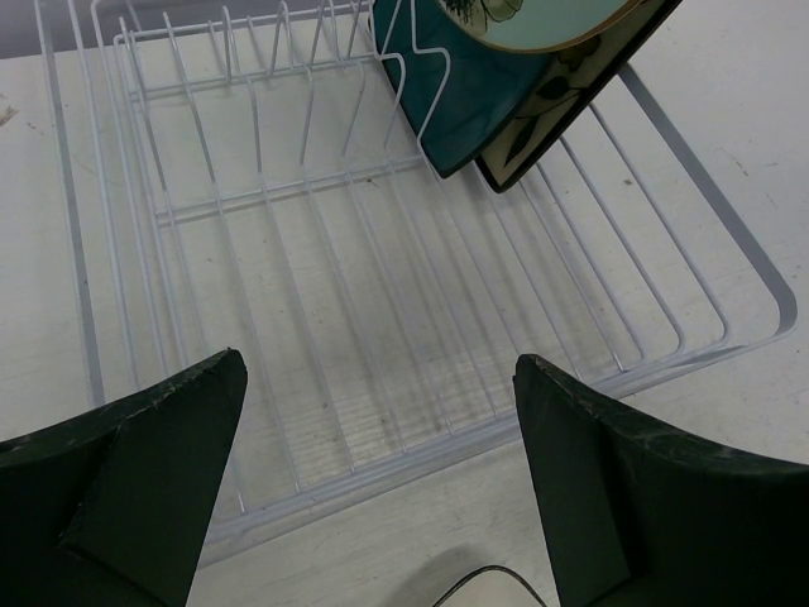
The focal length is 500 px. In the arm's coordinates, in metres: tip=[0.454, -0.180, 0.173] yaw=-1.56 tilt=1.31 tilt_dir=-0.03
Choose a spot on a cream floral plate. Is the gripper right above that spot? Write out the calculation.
Cream floral plate: pixel (518, 25)
Going straight down, the gripper lands at: (346, 445)
Offset right in the picture ~ 0.069 m
Offset up in the picture ~ 0.181 m
Picture right, in the arm's axes = (cos(yaw), sin(yaw)) = (cos(-1.56), sin(-1.56)) = (0.011, -1.000)
Picture up, in the arm's axes = (-sin(yaw), cos(yaw)) = (1.000, 0.011)
Move = offset right * picture right + offset up * picture up = 0.069 * (0.011, -1.000) + 0.181 * (1.000, 0.011) = (0.182, -0.067) m
Target = tip + move = (0.454, -0.180) + (0.182, -0.067) = (0.636, -0.247) m
Length of the move = sqrt(0.182**2 + (-0.067)**2) = 0.194 m
Lined up (within 0.02 m)? 0.194 >= 0.02, so no
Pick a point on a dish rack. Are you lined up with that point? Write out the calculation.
Dish rack: pixel (273, 211)
Going straight down, the gripper lands at: (346, 445)
Offset right in the picture ~ -0.057 m
Offset up in the picture ~ 0.155 m
Picture right, in the arm's axes = (cos(yaw), sin(yaw)) = (cos(-1.56), sin(-1.56)) = (0.011, -1.000)
Picture up, in the arm's axes = (-sin(yaw), cos(yaw)) = (1.000, 0.011)
Move = offset right * picture right + offset up * picture up = -0.057 * (0.011, -1.000) + 0.155 * (1.000, 0.011) = (0.154, 0.059) m
Target = tip + move = (0.454, -0.180) + (0.154, 0.059) = (0.608, -0.121) m
Length of the move = sqrt(0.154**2 + 0.059**2) = 0.165 m
Lined up (within 0.02 m)? 0.165 >= 0.02, so no
